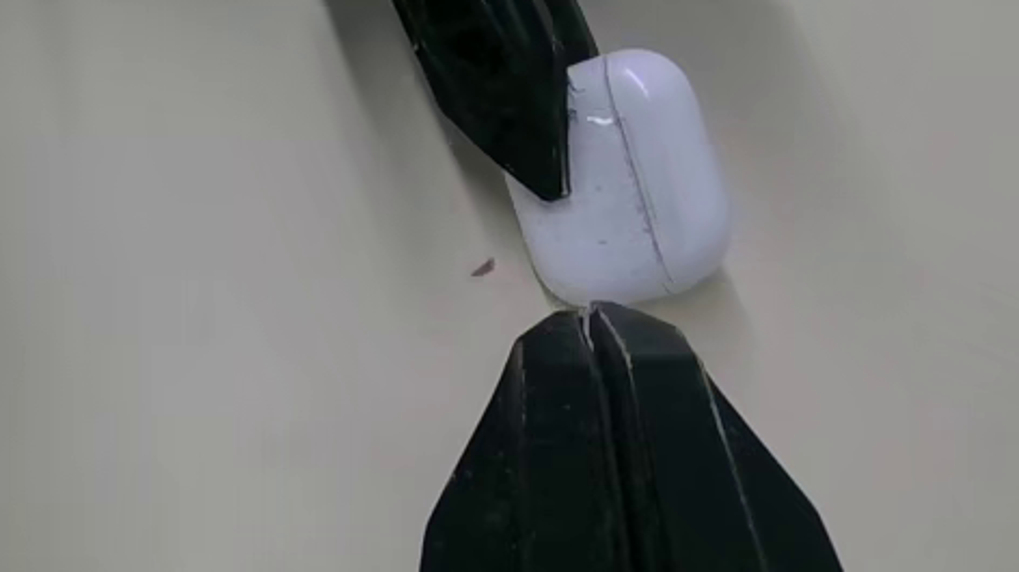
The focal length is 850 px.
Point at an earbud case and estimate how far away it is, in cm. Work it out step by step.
Pixel: (644, 173)
Endpoints: (576, 65), (654, 298)
Span in the image = √((654 − 576)² + (298 − 65)²) = 246 px
True span ≈ 5.2 cm
Depth = focal length × true span / span in the image = 850 × 5.2 / 246 = 18.0 cm
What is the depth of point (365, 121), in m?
0.20
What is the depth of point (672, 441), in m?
0.07
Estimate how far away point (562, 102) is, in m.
0.17
